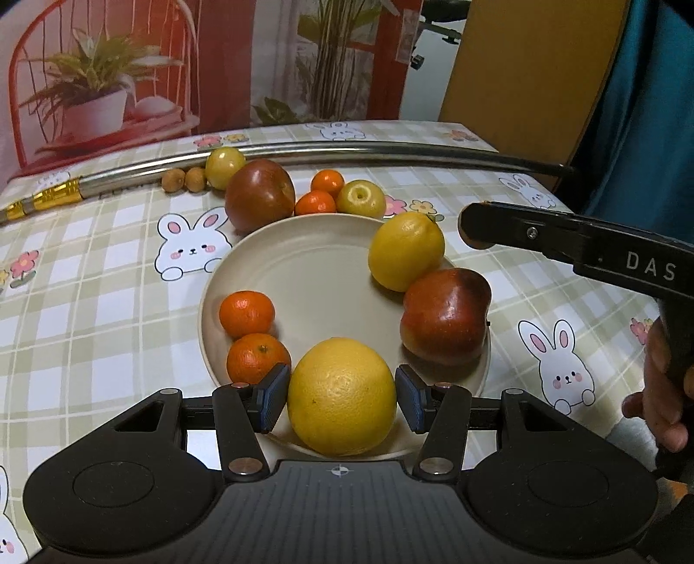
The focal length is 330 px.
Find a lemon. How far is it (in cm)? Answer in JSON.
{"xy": [408, 247], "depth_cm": 21.7}
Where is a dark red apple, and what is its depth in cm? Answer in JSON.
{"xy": [446, 304], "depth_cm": 18.4}
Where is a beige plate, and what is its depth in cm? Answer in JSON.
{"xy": [307, 261], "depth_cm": 26.3}
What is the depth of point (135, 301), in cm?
22.0
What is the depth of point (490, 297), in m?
0.189
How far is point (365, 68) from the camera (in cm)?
62.6
